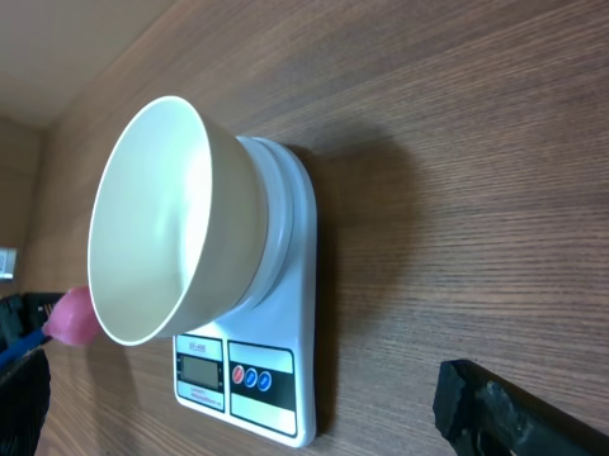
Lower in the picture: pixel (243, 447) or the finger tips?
Pixel (243, 447).
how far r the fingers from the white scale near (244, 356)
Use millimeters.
209 millimeters.
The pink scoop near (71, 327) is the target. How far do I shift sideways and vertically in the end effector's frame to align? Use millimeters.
Left: 207 millimeters, then down: 230 millimeters.
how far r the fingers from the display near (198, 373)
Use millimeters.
258 millimeters.
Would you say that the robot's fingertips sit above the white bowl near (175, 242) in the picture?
No.
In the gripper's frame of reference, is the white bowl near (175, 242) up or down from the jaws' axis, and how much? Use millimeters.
Down: 86 millimeters.
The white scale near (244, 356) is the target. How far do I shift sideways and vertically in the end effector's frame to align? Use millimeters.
Left: 5 millimeters, then down: 136 millimeters.
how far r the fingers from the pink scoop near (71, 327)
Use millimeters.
437 millimeters.
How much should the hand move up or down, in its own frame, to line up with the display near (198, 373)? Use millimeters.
Down: 177 millimeters.
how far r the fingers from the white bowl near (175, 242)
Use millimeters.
263 millimeters.
